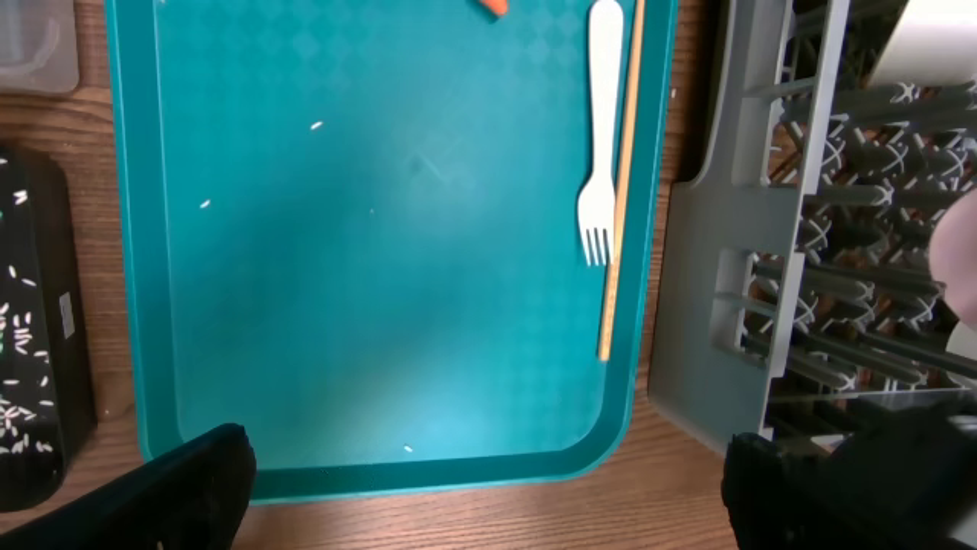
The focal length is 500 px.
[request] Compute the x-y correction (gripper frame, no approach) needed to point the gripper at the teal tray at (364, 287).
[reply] 7.6 cm to the left, 6.6 cm down
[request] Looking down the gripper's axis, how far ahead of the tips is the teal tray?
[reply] about 19.6 cm
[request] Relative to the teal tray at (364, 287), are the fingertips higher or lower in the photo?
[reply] lower
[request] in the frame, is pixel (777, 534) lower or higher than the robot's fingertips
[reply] lower
